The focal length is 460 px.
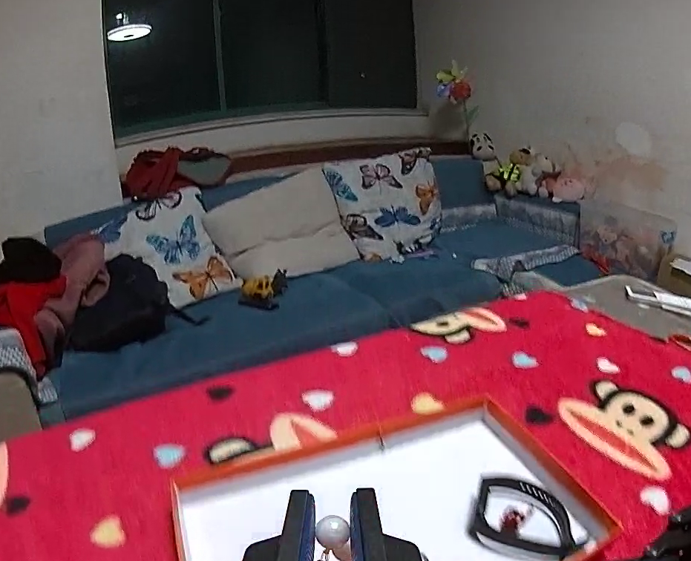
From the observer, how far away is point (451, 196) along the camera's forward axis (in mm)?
2352

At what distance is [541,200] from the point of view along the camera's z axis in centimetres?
220.3

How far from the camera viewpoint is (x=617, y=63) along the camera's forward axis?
1781mm

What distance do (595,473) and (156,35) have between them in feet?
9.104

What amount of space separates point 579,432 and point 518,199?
2.097 metres

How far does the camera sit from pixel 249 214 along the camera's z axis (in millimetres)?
1801

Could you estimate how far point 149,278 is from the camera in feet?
4.652

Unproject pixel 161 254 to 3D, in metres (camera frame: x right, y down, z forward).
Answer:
(-0.680, -0.121, 1.612)

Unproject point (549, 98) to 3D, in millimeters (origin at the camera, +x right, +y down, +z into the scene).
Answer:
(1089, -1051, 2188)

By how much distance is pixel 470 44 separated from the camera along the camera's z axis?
100.64 inches

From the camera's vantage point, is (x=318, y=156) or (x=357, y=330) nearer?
(x=357, y=330)

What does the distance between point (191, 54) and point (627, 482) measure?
2.767m

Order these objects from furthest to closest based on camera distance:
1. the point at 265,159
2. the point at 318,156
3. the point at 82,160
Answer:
1. the point at 318,156
2. the point at 265,159
3. the point at 82,160

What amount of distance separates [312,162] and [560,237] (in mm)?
1303

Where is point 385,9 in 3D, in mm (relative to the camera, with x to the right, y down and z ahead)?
(281, -1941, 2800)

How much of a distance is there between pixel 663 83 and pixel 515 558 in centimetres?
223.0

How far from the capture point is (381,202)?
2034 mm

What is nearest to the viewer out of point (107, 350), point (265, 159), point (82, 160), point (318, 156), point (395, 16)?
point (107, 350)

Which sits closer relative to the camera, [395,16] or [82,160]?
[82,160]

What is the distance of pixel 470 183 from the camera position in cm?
242.1

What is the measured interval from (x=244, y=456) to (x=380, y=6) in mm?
3203

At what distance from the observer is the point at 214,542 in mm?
287
